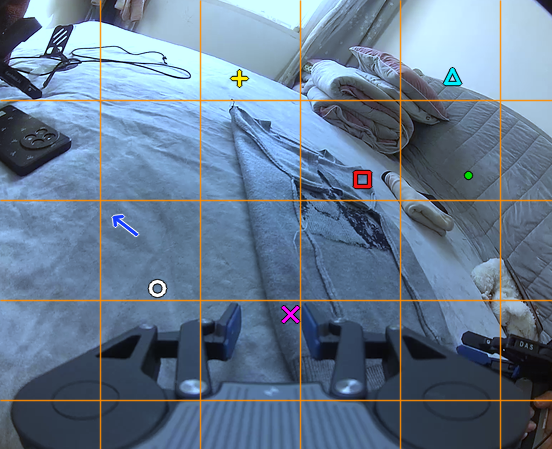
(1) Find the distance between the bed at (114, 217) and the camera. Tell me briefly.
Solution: About 0.181 metres.
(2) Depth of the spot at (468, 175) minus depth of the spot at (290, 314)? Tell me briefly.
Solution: Just about 0.750 metres.
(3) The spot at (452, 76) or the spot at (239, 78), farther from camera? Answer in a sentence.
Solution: It would be the spot at (452, 76).
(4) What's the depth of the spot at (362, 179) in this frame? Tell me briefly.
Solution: About 0.566 metres.
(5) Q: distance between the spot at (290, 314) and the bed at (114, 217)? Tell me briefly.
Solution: Just about 0.153 metres.
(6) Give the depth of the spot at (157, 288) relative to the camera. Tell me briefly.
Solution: Depth: 0.158 metres.
